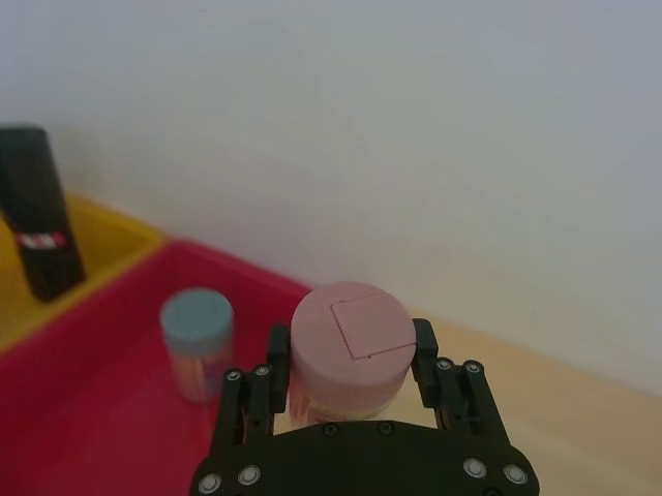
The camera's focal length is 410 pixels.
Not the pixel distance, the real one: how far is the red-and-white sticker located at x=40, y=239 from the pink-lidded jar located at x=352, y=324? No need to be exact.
32 cm
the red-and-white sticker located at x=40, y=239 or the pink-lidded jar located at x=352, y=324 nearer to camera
the pink-lidded jar
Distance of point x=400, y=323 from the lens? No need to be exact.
15 cm
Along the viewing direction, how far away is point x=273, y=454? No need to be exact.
10 cm
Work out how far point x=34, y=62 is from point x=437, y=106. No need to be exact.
35 cm
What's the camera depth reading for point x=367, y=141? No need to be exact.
28 cm
